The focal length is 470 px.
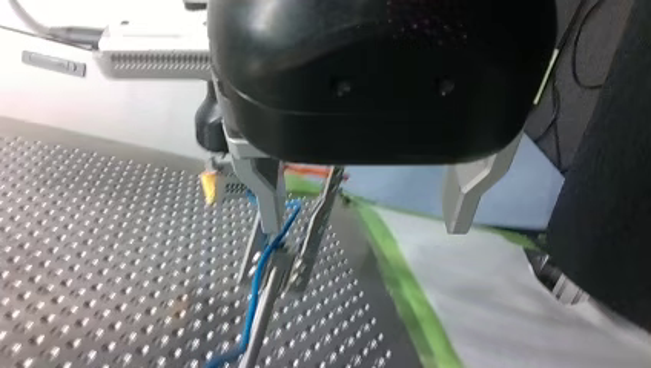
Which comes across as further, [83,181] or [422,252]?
[422,252]

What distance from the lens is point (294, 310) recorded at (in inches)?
15.11

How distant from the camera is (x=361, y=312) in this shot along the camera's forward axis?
0.41 metres

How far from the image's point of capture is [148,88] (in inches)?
39.63

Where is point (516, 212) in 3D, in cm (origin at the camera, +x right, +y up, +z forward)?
(33.8, -2.5, 85.0)

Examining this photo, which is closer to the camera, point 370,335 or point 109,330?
point 109,330

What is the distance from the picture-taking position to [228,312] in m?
0.36

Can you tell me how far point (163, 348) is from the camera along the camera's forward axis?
0.30 m

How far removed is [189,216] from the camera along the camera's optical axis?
483 millimetres

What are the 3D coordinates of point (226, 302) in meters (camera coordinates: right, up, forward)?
(-0.082, -0.082, 0.367)

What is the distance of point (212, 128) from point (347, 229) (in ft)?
0.86

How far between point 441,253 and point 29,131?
0.53m

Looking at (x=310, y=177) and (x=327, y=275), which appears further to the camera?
(x=310, y=177)

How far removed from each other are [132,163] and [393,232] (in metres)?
0.34

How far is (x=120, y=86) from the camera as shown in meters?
0.99

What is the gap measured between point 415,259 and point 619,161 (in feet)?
1.10

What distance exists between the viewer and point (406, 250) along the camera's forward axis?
1.886ft

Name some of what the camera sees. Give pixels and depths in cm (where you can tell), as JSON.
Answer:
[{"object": "cable", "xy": [260, 269]}, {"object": "clip", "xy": [270, 289], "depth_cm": 20.9}]
